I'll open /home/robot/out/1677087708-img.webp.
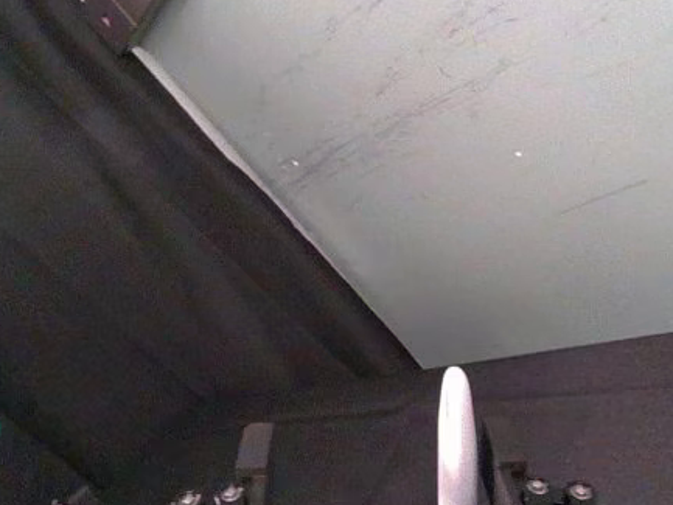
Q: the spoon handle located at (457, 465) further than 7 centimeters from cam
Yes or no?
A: Yes
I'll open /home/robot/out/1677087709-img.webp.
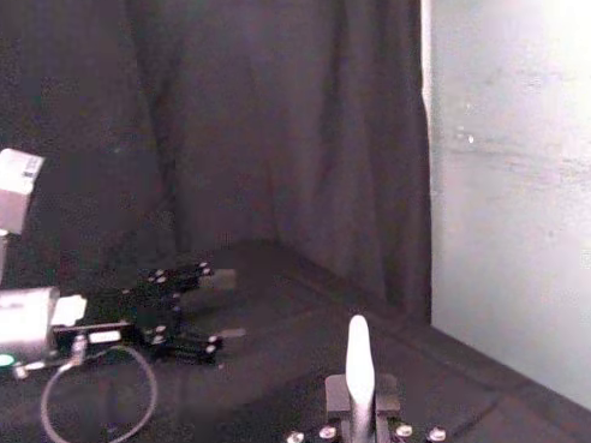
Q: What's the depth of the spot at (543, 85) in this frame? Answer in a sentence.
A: Its depth is about 67.6 centimeters.
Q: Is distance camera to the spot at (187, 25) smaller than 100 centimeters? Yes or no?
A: Yes
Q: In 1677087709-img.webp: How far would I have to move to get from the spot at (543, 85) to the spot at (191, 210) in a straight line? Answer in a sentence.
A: They're about 62.4 centimeters apart.
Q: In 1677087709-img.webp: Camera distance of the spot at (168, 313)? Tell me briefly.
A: 41.0 centimeters.
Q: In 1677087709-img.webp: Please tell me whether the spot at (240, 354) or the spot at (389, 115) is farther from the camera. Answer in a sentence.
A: The spot at (389, 115) is further.
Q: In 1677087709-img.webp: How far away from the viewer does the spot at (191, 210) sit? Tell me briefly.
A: Roughly 88.3 centimeters.
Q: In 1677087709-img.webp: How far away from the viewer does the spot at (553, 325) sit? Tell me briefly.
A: Somewhere near 75.0 centimeters.
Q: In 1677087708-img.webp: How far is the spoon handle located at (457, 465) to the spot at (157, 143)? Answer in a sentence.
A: That's roughly 87.7 centimeters.
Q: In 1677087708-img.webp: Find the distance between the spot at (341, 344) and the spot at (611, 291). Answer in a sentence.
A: I get 44.3 centimeters.
